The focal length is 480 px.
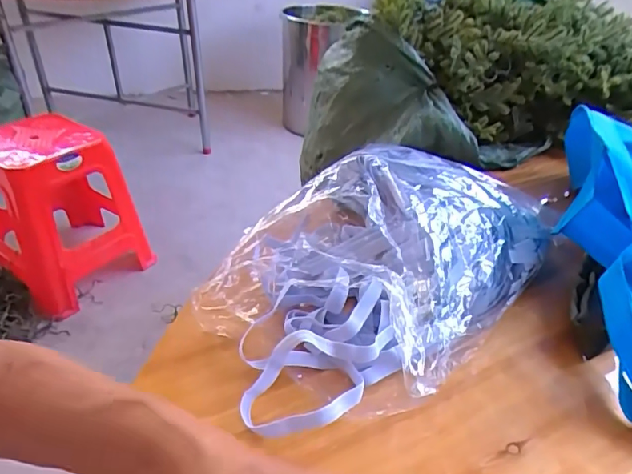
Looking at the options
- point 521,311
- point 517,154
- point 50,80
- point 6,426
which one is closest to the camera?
point 6,426

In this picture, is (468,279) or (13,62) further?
(13,62)

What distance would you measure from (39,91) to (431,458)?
2719 mm

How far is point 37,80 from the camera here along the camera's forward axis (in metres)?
2.443

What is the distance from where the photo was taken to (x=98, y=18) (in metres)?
2.098

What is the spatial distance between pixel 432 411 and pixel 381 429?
0.046 meters

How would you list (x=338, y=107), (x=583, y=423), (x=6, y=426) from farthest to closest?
(x=338, y=107), (x=583, y=423), (x=6, y=426)

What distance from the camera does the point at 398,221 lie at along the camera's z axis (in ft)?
1.452

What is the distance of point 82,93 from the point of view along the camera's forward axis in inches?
94.27

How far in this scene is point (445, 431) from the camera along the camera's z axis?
13.68 inches

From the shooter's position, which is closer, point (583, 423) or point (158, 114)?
point (583, 423)

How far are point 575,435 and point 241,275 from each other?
311mm

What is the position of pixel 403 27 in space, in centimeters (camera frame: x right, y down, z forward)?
(13.0, -31.0, 70.2)

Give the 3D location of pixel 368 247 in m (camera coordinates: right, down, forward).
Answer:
(0.050, 0.010, 0.459)

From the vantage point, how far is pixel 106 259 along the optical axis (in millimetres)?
1484

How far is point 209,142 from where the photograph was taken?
2.467 meters

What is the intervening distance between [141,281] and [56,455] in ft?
5.883

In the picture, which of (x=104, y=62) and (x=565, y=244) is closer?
(x=565, y=244)

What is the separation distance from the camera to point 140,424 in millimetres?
230

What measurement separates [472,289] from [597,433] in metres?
0.139

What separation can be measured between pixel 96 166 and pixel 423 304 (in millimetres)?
1281

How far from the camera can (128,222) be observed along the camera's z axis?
1.561 meters

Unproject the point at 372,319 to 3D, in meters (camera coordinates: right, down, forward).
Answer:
(0.049, 0.072, 0.416)
